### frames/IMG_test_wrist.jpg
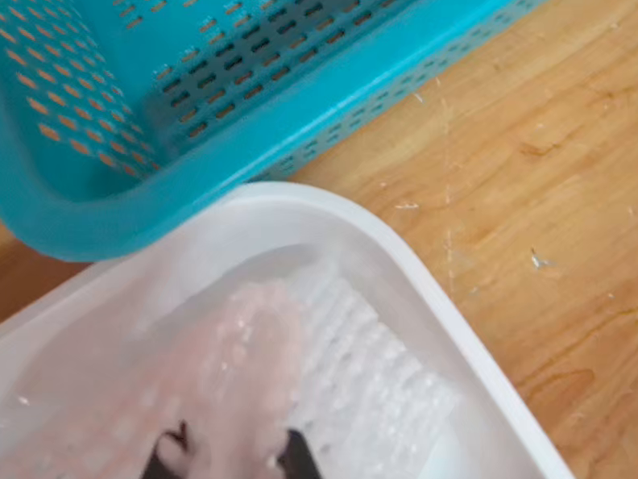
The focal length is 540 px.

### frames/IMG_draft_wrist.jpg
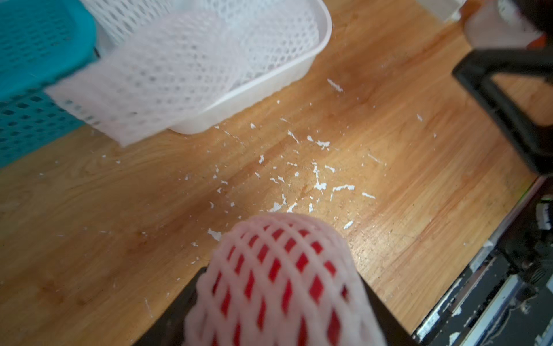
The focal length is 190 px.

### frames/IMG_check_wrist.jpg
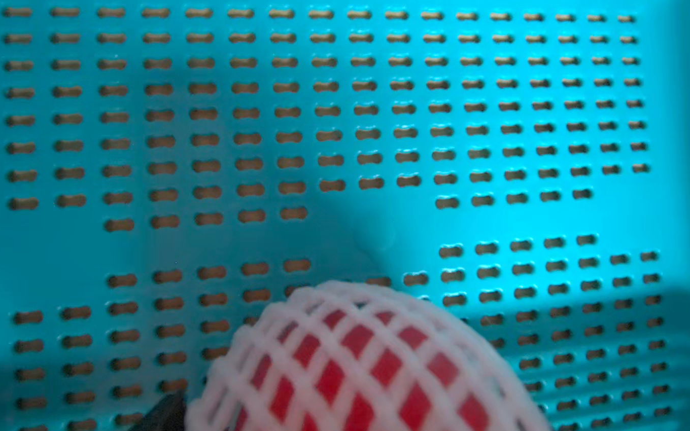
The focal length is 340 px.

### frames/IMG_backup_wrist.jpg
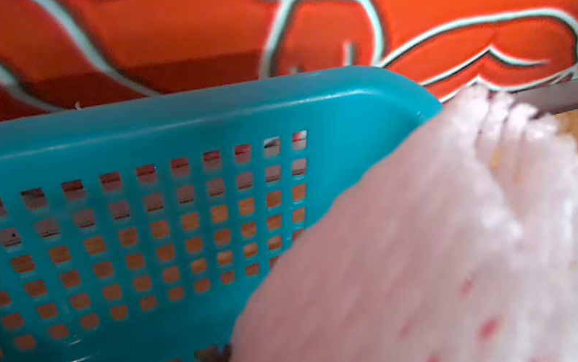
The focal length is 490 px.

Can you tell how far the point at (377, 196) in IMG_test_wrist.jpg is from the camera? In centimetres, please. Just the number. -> 22.6
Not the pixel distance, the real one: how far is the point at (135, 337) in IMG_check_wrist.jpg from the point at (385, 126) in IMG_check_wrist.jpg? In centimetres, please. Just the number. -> 11.7
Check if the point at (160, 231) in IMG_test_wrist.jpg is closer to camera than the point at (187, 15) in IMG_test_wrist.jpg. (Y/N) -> Y.
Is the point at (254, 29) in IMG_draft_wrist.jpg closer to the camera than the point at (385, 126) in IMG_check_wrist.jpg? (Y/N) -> N.
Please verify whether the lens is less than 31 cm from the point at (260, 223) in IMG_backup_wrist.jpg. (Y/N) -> Y.
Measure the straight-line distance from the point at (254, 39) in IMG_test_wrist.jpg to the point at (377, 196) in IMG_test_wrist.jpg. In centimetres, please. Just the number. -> 9.1
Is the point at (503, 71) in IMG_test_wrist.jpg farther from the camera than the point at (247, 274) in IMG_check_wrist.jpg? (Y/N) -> Y.
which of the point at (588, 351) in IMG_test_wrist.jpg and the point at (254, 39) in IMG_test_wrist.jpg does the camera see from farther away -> point at (254, 39) in IMG_test_wrist.jpg
